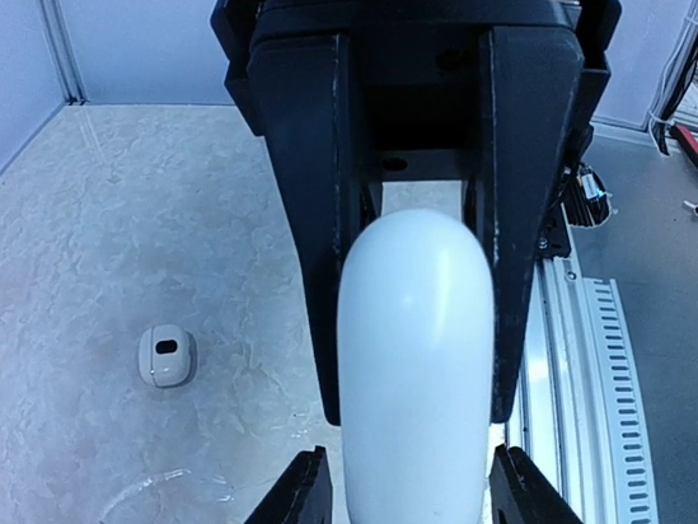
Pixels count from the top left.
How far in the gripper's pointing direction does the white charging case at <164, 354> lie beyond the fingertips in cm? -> Around 18.7 cm.
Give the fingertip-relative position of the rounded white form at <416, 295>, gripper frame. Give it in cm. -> 0.0 cm right, 5.2 cm up and 0.7 cm back.
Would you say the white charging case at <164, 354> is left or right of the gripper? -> Left.
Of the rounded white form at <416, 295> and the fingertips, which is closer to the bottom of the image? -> The fingertips.
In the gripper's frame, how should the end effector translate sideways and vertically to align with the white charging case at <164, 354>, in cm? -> 19.3 cm left and 13.1 cm down.
